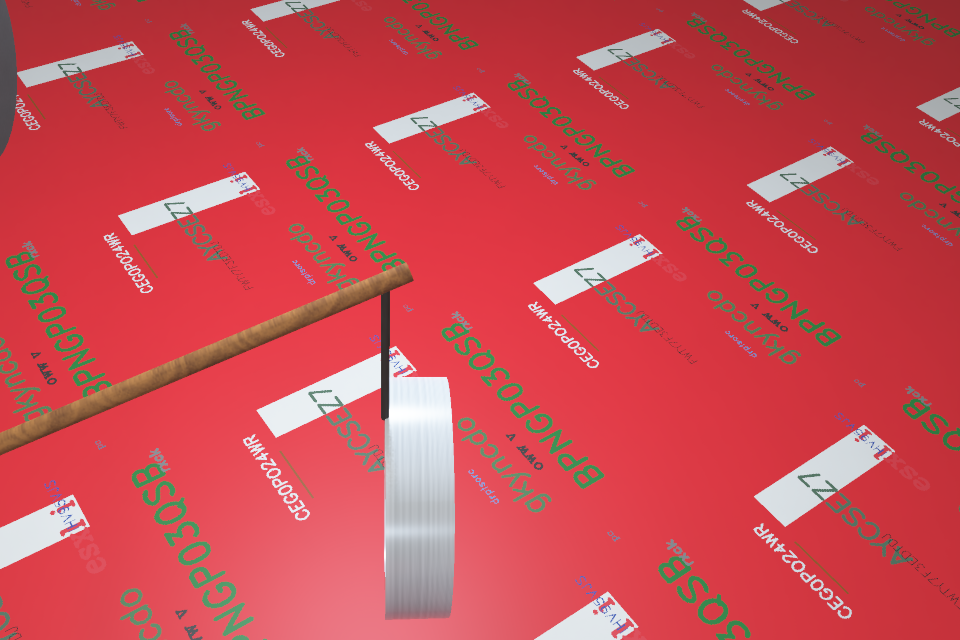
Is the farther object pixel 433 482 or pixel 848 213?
pixel 848 213

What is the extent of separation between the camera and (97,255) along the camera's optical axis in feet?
2.692

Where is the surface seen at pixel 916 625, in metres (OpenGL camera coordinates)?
(0.266, -0.186, -0.641)

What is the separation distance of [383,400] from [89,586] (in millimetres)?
346

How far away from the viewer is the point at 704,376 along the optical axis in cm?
77.4

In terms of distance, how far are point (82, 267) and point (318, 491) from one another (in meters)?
0.283

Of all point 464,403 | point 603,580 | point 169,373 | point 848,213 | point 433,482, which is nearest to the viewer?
point 169,373

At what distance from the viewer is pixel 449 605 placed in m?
0.381

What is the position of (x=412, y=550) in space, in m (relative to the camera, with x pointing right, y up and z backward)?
(-0.023, -0.080, -0.365)

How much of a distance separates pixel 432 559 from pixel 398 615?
34mm

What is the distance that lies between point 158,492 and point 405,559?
0.356 meters

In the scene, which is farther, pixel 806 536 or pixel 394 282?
pixel 806 536

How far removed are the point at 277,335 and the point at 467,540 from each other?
1.205ft

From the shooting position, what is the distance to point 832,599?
0.650 meters

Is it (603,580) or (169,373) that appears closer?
(169,373)

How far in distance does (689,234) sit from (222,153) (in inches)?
16.14

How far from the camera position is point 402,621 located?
62.1 cm

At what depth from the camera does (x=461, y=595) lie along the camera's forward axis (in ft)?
2.084

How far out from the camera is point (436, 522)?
364 millimetres

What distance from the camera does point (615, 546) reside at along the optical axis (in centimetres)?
66.7

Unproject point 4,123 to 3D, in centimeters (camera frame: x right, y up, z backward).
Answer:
(-16.6, 6.9, -36.7)

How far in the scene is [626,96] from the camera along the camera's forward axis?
1.026 m

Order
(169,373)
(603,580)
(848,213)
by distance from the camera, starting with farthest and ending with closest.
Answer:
1. (848,213)
2. (603,580)
3. (169,373)
